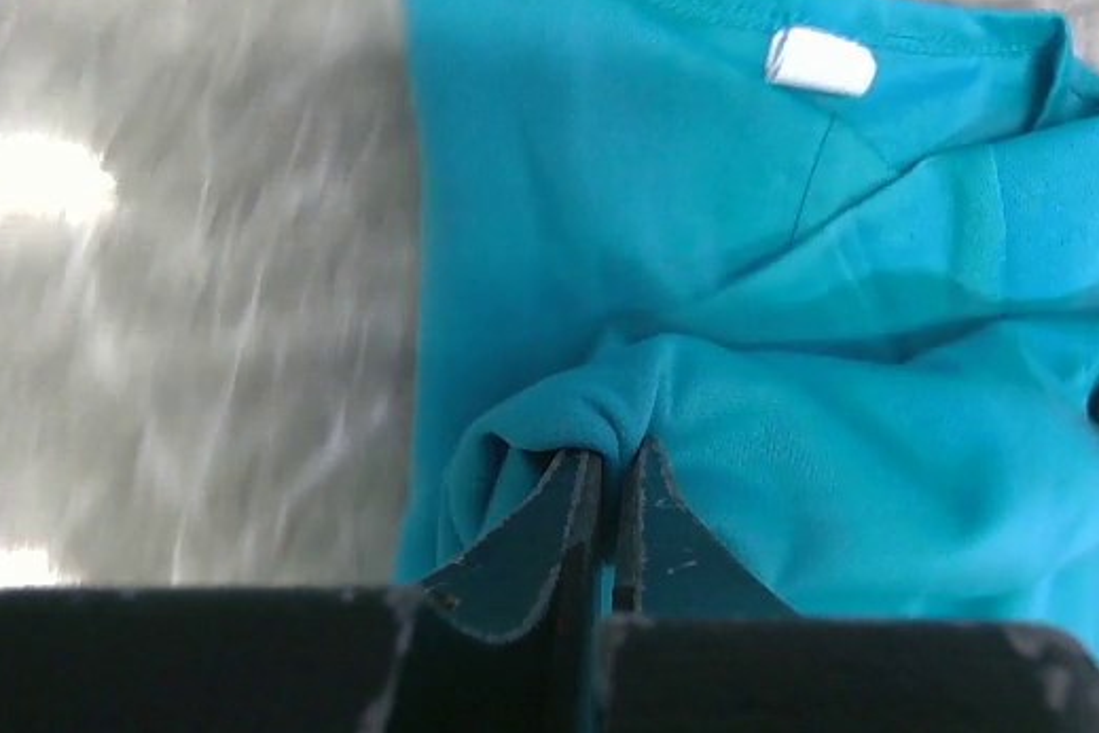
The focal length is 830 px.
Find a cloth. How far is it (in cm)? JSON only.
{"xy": [850, 299], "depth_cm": 21.6}
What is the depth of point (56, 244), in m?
0.14
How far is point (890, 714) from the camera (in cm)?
3.1
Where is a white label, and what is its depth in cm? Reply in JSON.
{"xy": [807, 60], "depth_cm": 19.8}
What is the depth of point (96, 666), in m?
0.03
